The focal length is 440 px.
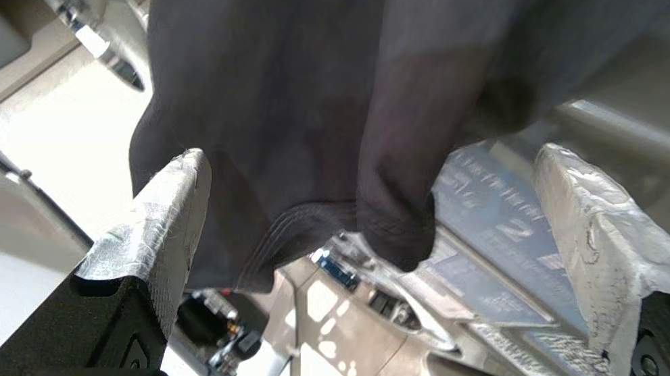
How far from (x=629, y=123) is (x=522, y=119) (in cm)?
2.4

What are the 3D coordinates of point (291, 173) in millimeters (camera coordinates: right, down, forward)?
(-13, -5, 136)

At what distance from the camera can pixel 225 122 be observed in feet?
0.42

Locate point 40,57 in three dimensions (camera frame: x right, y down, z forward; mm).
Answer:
(-1005, -448, 1493)

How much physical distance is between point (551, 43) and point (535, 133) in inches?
1.12

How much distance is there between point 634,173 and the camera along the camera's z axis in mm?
112

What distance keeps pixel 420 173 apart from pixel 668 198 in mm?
65

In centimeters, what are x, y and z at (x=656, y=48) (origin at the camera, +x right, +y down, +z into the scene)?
(7.2, -3.1, 9.6)

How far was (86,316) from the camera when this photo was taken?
2.69 inches

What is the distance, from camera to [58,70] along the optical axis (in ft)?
4.96

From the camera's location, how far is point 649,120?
10.2cm

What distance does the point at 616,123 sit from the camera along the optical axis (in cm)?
10.6

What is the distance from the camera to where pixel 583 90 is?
0.11 metres

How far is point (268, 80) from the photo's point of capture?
4.94 inches

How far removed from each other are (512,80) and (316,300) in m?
1.25

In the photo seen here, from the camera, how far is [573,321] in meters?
0.23
